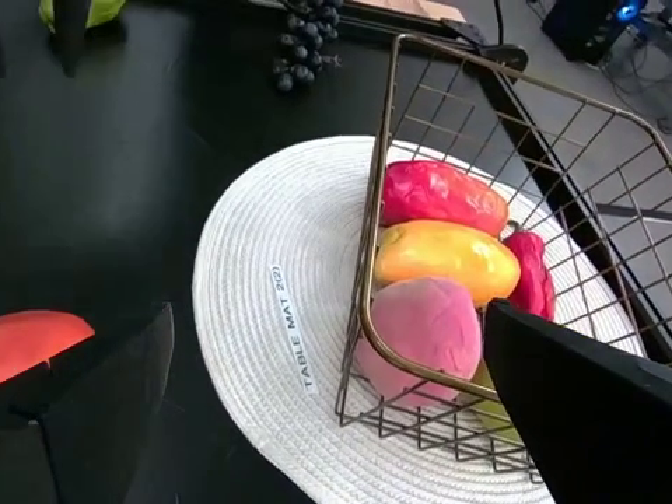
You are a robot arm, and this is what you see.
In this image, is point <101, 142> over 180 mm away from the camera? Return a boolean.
true
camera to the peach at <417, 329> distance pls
Maybe 256 mm.
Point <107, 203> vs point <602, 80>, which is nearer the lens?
Looks like point <107, 203>.
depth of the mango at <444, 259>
I'd say 324 mm.
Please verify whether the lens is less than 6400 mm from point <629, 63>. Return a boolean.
true
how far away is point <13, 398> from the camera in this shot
Depth: 59 mm.
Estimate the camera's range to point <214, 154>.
That's 388 mm.
